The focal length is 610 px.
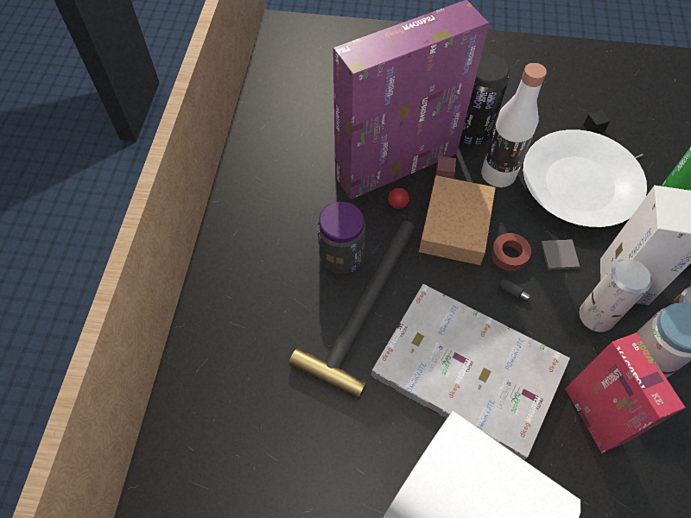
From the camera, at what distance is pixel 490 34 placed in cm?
122.5

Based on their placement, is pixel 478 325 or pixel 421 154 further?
pixel 421 154

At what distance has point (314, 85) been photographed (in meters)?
1.151

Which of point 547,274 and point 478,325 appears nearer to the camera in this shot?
point 478,325

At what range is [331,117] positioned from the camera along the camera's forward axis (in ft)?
3.645

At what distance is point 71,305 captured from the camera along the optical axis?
1.805 meters

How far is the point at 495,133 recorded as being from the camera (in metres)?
0.955

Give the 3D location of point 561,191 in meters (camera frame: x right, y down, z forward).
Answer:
(0.364, -0.114, 1.025)

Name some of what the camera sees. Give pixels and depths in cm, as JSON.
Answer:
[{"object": "tile", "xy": [560, 255], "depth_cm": 96.0}, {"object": "jar", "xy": [341, 237], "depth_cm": 85.8}, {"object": "plug", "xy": [514, 289], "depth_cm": 92.0}, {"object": "cube", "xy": [597, 122], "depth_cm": 107.2}]

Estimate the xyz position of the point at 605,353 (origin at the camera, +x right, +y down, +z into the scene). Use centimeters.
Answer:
(31.2, 11.4, 73.0)

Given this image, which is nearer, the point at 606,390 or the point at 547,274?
the point at 606,390

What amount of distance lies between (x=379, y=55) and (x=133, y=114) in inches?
59.13

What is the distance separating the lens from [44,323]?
1.776 m

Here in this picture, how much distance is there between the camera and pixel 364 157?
941mm

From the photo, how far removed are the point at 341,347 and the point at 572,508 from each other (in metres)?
0.594

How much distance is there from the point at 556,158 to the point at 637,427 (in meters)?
0.510

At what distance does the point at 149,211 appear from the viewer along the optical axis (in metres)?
0.774

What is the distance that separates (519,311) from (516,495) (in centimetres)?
67.1
